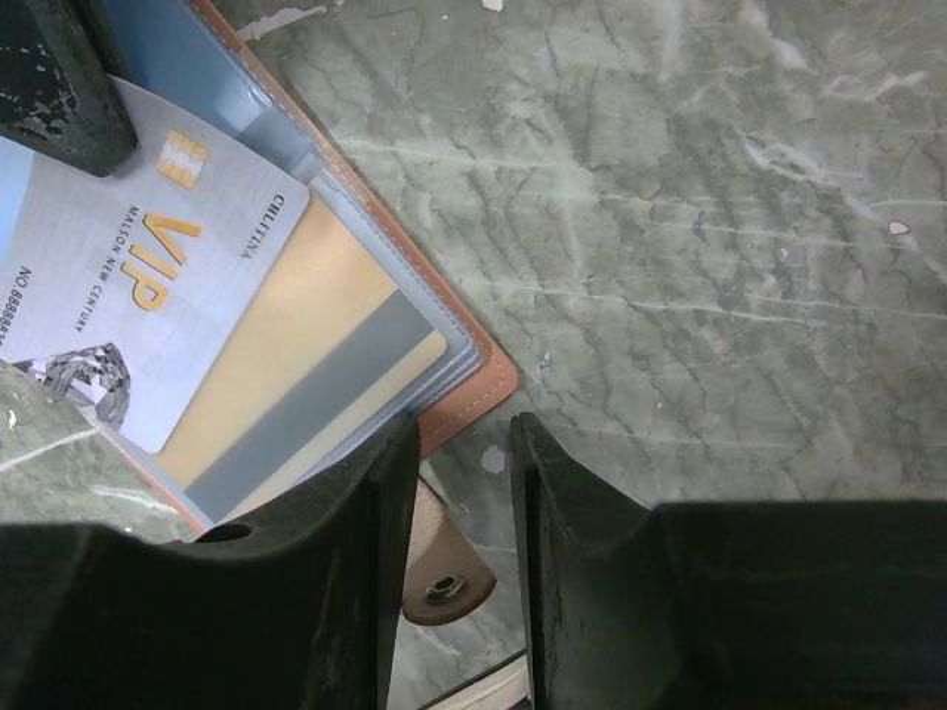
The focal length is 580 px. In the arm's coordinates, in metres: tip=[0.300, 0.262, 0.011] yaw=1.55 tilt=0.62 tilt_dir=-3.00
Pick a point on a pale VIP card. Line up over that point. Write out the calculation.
Pale VIP card: pixel (133, 269)
Going straight down, the gripper lands at: (472, 415)
Gap right in the picture ≈ -0.081 m
Gap up in the picture ≈ 0.038 m
Picture right, in the arm's axes = (cos(yaw), sin(yaw)) = (cos(1.55), sin(1.55)) = (0.021, 1.000)
Picture up, in the arm's axes = (-sin(yaw), cos(yaw)) = (-1.000, 0.021)
Move = gap right · picture right + gap up · picture up = -0.081 · (0.021, 1.000) + 0.038 · (-1.000, 0.021) = (-0.040, -0.080) m
New position = tip + move = (0.300, 0.262) + (-0.040, -0.080) = (0.260, 0.182) m
Length of the move = √((-0.040)² + (-0.080)²) = 0.089 m
Already lined up (within 0.02 m)? 0.089 ≥ 0.02, so no
